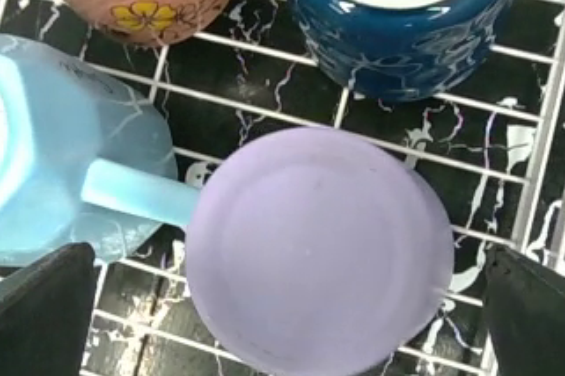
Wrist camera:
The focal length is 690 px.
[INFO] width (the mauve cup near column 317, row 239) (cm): 6.2
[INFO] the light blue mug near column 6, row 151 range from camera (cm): 19.9
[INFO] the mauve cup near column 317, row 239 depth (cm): 16.3
